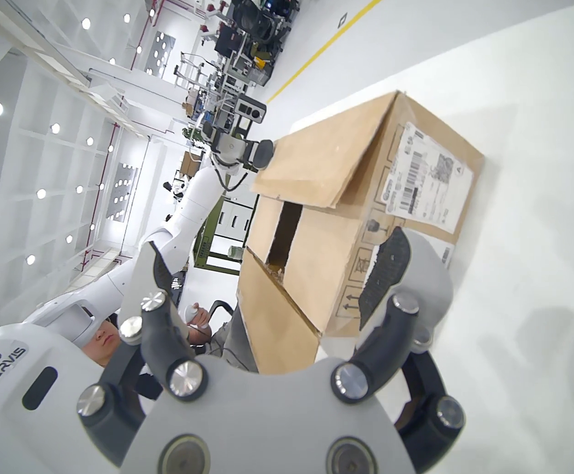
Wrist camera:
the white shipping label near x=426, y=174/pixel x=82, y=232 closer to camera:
The white shipping label near x=426, y=174
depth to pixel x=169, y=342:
2.6 inches
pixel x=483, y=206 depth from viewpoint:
9.7 inches
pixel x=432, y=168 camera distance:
8.5 inches
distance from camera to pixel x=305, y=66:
100.8 inches
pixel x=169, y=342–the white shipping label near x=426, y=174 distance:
9.8 inches
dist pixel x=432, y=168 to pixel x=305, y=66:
122.5 inches
